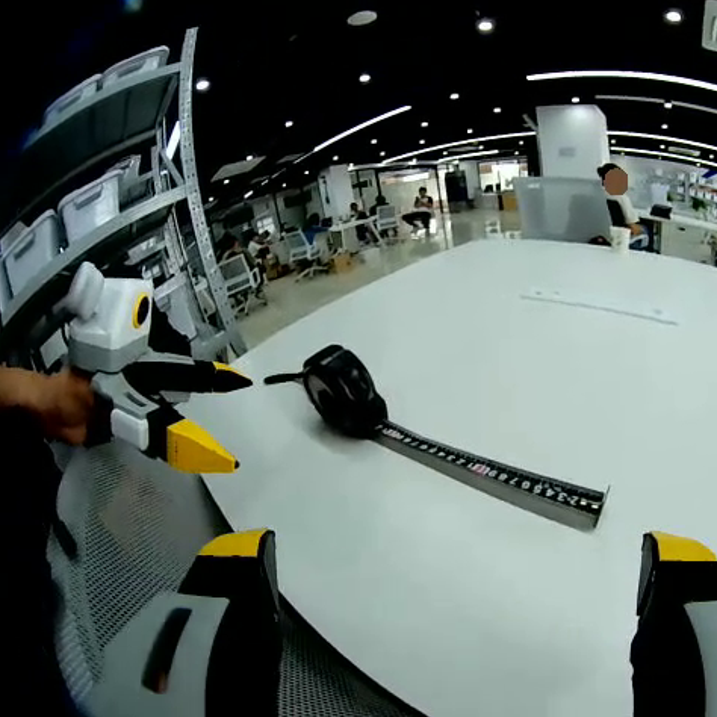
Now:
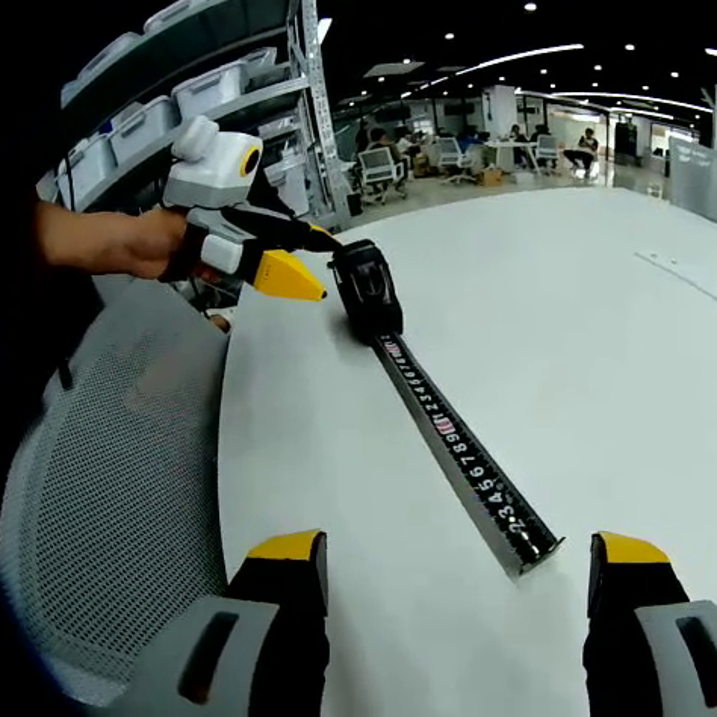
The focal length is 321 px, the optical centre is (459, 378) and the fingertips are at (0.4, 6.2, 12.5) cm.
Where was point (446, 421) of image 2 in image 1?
[479, 465]
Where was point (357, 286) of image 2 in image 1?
[348, 388]
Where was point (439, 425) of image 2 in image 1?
[478, 471]
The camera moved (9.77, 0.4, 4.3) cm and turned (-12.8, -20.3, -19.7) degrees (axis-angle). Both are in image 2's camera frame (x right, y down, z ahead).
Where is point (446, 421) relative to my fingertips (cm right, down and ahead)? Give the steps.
Same point in image 1: (479, 465)
Lens distortion: small
Corrected for the turn = (479, 465) rotated by (12.8, 20.3, 19.7) degrees = (575, 417)
Parallax in x = 575 - 446 = 129 px
Pixels from centre = 575 - 459 = 116 px
Depth = (focal length × move right - pixels from centre × move ahead) / parallax = (321 × 9.77 - 116 × 4.3) / 129 = (3136.17 - 498.8) / 129 = 2637.37 / 129 = 20.4 cm
Right of the camera = (x - centre x) × depth / focal length = (446 - 459) × 20.4 / 321 = -0.8 cm
Down from the camera = (y - centre y) × depth / focal length = (421 - 378) × 20.4 / 321 = 2.7 cm
From the fingertips = (right, down, depth) - fingertips = (-0.8, 2.7, 20.4) - (0.4, 6.2, 12.5) = (-1.2, -3.5, 7.9) cm
Is that point where the fingertips would close? no
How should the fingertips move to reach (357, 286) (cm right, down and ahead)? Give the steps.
Same point in image 1: (348, 388)
Lens distortion: small
Corrected for the turn = (348, 388) rotated by (12.8, 20.3, 19.7) degrees = (478, 299)
Parallax in x = 478 - 357 = 121 px
Pixels from centre = 478 - 459 = 19 px
Depth = (focal length × move right - pixels from centre × move ahead) / parallax = (321 × 9.77 - 19 × 4.3) / 121 = (3136.17 - 81.7) / 121 = 3054.47 / 121 = 25.2 cm
Right of the camera ≈ -8.6 cm
Down from the camera ≈ -7.7 cm
From the fingertips = (right, down, depth) - fingertips = (-8.6, -7.7, 25.2) - (0.4, 6.2, 12.5) = (-9.0, -13.9, 12.7) cm
Is that point where the fingertips would close? no
